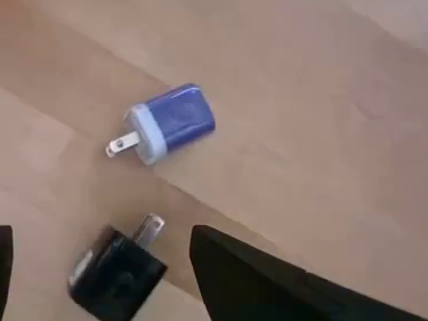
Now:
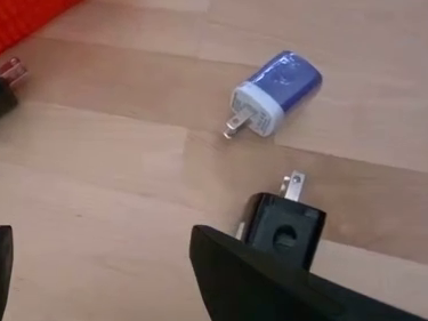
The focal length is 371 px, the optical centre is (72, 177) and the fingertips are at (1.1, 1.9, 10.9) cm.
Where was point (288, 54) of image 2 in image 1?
[192, 87]
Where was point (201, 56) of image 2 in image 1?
[113, 50]
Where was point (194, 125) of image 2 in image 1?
[80, 127]
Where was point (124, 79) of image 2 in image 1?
[21, 44]
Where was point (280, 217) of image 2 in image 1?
[123, 262]
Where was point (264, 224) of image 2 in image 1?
[108, 264]
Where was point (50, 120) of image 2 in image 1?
out of view
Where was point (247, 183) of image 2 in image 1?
[113, 206]
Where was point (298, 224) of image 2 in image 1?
[138, 273]
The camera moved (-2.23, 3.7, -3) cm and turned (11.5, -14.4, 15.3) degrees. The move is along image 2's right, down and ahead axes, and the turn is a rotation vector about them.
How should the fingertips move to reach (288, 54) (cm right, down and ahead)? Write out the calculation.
Match in image 1: (192, 87)
Lens distortion: small
With the camera's turn undone = (192, 87) rotated by (-11.5, 14.4, -15.3) degrees = (277, 114)
Disparity in y = 114 - 54 = 60 px
Pixels from centre = 114 - 177 = -63 px
Depth = (focal length × move down - pixels from centre × move ahead) / disparity = (371 × 3.7 - (-63) × (-3)) / 60 = (1372.7 - 189) / 60 = 1183.7 / 60 = 19.7 cm
Right of the camera = (x - centre x) × depth / focal length = (288 - 72) × 19.7 / 371 = 11.5 cm
Down from the camera = (y - centre y) × depth / focal length = (54 - 177) × 19.7 / 371 = -6.5 cm
From the fingertips = (right, down, depth) - fingertips = (11.5, -6.5, 19.7) - (1.1, 1.9, 10.9) = (10.4, -8.4, 8.8) cm
Is that point where the fingertips would close? no
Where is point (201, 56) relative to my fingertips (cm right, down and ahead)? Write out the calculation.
Match in image 1: (113, 50)
Lens distortion: small
With the camera's turn undone = (113, 50) rotated by (-11.5, 14.4, -15.3) degrees = (181, 106)
Disparity in y = 106 - 56 = 50 px
Pixels from centre = 106 - 177 = -71 px
Depth = (focal length × move down - pixels from centre × move ahead) / disparity = (371 × 3.7 - (-71) × (-3)) / 50 = (1372.7 - 213) / 50 = 1159.7 / 50 = 23.2 cm
Right of the camera = (x - centre x) × depth / focal length = (201 - 72) × 23.2 / 371 = 8.1 cm
Down from the camera = (y - centre y) × depth / focal length = (56 - 177) × 23.2 / 371 = -7.6 cm
From the fingertips = (right, down, depth) - fingertips = (8.1, -7.6, 23.2) - (1.1, 1.9, 10.9) = (7.0, -9.5, 12.3) cm
Is that point where the fingertips would close? no
